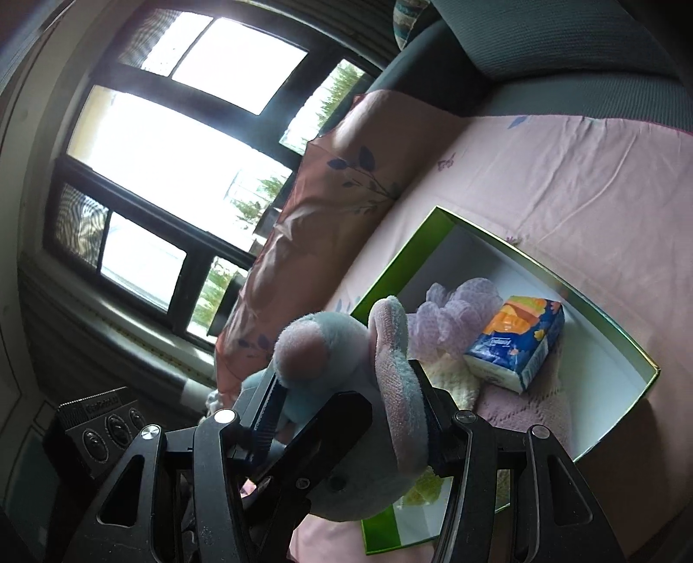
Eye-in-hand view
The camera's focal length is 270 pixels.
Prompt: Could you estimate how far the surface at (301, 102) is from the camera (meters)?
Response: 1.038

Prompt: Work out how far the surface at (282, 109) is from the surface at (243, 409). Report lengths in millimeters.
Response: 1363

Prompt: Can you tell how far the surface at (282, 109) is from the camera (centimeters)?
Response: 103.2

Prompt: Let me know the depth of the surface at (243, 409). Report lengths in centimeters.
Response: 8.3

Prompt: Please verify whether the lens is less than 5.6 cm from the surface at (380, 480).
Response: no

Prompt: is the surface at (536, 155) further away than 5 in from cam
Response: yes

